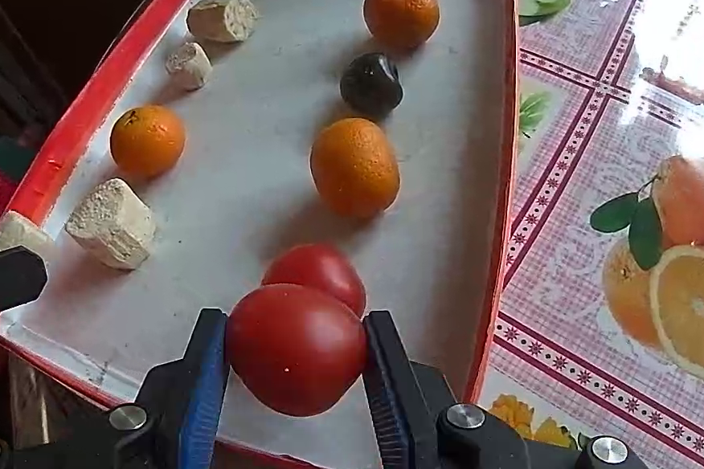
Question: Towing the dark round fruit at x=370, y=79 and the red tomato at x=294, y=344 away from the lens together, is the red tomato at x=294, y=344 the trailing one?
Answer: Yes

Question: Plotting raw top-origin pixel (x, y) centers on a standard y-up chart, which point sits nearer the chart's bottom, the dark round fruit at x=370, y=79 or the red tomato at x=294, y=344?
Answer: The dark round fruit

